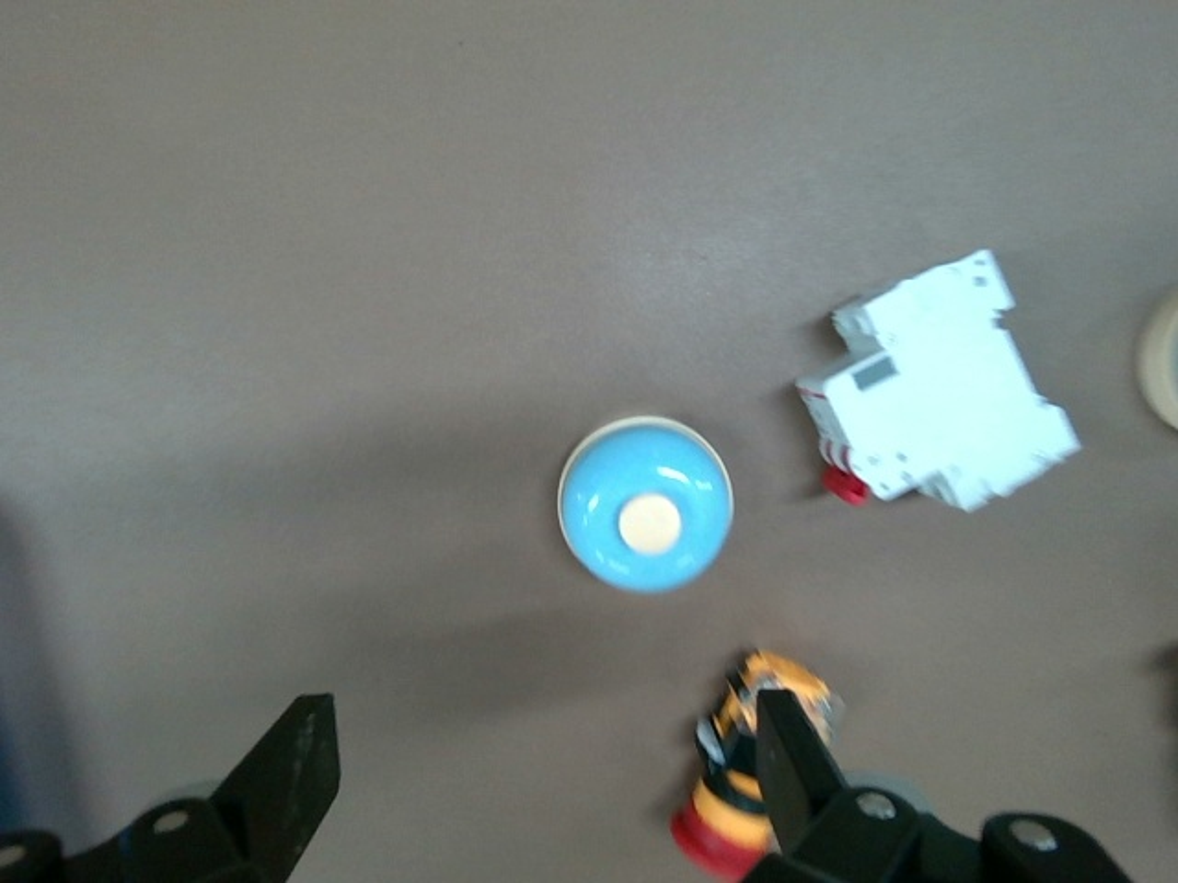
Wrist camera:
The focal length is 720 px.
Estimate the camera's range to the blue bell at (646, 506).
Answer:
It's about 23.2 cm away.
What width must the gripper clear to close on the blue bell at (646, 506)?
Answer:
Something like 6.1 cm.
